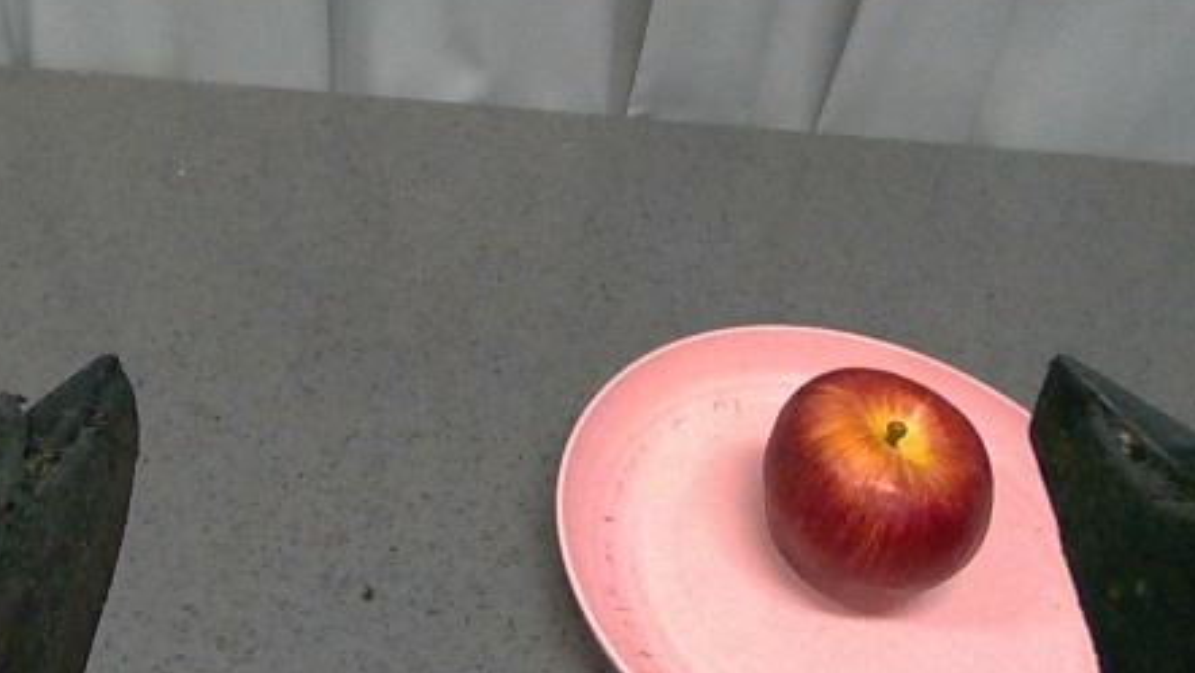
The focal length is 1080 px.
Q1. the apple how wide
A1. 3.1 in.

